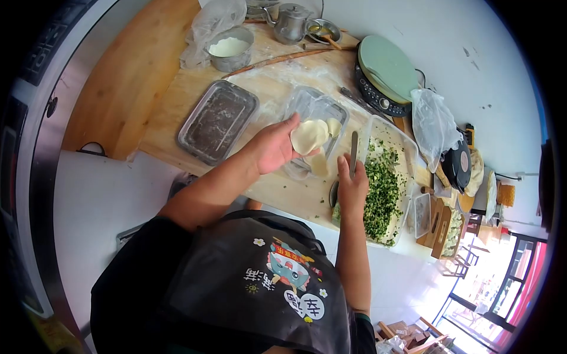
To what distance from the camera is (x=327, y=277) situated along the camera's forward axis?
270 mm

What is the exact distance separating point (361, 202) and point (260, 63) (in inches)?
20.69

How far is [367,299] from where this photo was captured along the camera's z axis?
0.284 metres

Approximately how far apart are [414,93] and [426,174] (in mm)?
354

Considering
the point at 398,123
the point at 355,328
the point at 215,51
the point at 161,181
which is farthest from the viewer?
the point at 161,181

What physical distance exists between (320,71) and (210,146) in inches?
18.28

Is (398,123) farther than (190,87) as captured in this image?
Yes

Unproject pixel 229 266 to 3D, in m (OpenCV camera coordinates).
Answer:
(-0.063, 0.106, 0.190)

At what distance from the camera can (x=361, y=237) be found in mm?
329

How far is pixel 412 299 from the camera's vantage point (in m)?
1.735

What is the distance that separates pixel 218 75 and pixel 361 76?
1.605 feet

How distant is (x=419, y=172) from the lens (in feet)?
2.058

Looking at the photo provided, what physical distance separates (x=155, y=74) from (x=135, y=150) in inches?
10.37

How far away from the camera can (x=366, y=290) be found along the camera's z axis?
0.290 m

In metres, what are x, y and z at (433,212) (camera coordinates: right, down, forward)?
(0.613, 0.134, 0.543)

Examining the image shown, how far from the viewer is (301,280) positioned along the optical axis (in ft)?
0.774

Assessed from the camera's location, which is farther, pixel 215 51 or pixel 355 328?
pixel 215 51

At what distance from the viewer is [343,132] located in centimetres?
56.0

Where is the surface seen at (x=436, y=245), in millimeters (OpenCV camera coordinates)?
(603, 255, 482)

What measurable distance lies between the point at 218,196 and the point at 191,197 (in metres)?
0.050

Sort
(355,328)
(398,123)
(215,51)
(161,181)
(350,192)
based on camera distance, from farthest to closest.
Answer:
(161,181)
(398,123)
(215,51)
(350,192)
(355,328)

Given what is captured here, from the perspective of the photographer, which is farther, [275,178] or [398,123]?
[398,123]

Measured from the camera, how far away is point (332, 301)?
22.1 cm
